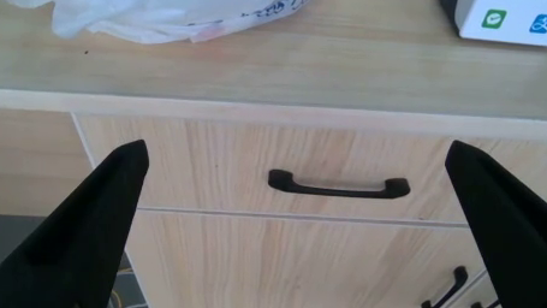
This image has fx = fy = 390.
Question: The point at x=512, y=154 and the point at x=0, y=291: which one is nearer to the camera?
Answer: The point at x=0, y=291

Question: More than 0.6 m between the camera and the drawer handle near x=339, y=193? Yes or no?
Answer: No

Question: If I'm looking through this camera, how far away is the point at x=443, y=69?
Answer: 0.349 m

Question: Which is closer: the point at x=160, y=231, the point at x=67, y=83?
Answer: The point at x=67, y=83

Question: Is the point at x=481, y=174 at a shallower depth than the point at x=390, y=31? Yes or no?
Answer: Yes

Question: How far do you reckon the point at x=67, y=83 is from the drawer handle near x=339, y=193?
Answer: 0.237 m

